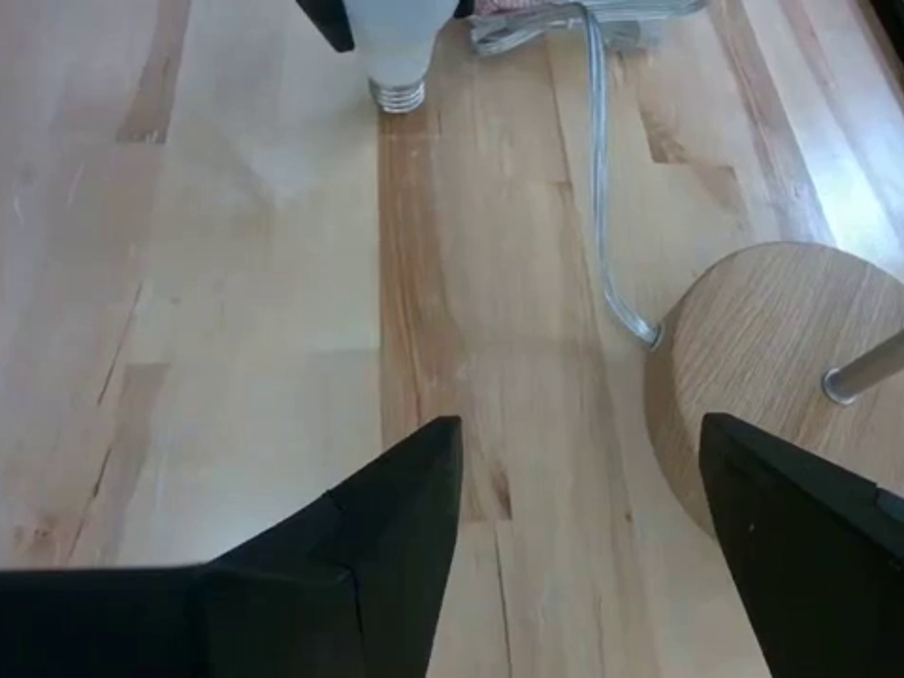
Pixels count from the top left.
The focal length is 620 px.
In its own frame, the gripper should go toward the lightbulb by 3 inches left and 3 inches up.
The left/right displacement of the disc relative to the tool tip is 4 inches right.
